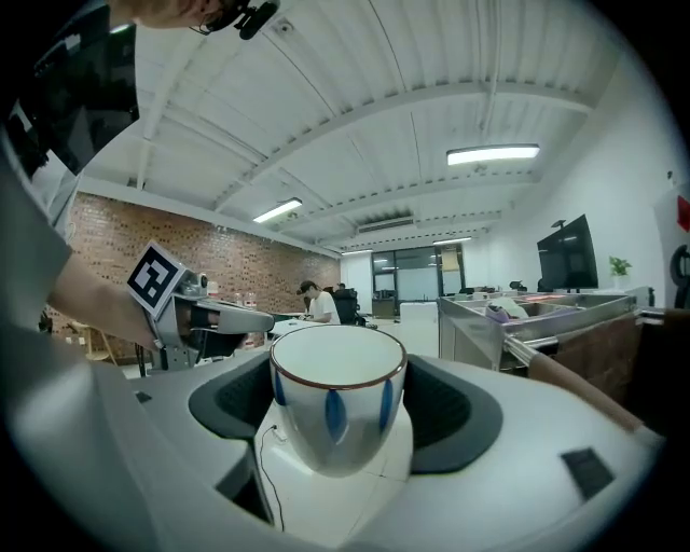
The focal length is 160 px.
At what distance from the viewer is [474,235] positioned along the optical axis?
155.25 inches

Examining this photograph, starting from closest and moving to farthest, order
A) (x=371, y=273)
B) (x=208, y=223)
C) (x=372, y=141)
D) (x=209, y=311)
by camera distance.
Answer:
(x=209, y=311)
(x=372, y=141)
(x=208, y=223)
(x=371, y=273)

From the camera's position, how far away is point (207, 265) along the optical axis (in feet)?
7.912

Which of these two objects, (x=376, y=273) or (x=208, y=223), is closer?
(x=208, y=223)

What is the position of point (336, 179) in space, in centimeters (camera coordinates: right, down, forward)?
(-6.3, -150.4, 236.8)

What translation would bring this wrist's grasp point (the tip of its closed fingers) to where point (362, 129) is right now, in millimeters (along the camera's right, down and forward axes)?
(249, -1646, 1331)

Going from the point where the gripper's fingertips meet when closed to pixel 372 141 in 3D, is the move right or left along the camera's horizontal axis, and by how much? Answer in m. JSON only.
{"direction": "right", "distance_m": 0.384}

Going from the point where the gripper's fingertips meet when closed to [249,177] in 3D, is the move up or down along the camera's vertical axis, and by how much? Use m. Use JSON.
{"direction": "up", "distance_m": 1.405}

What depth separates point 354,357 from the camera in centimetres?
9.2

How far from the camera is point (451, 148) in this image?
1529mm

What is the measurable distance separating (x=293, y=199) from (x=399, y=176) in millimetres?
1665

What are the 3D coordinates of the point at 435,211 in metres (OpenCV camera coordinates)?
(2.208, -1.459, 3.362)

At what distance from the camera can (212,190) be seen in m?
2.100

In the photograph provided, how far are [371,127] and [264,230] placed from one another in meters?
3.106

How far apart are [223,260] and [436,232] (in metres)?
5.330

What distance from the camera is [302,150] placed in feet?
4.926

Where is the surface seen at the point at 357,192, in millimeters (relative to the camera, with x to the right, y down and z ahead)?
(297, -1467, 2729)

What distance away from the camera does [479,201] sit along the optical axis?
2655 millimetres

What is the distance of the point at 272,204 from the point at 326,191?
3.543ft

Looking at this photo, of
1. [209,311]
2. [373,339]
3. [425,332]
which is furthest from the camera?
[425,332]

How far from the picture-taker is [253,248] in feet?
10.893

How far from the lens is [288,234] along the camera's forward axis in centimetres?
422.6

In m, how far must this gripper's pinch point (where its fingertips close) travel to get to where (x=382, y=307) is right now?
5.322

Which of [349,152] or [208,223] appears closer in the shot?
[349,152]

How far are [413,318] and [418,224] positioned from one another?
2673mm

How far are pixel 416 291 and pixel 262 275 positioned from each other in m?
4.319
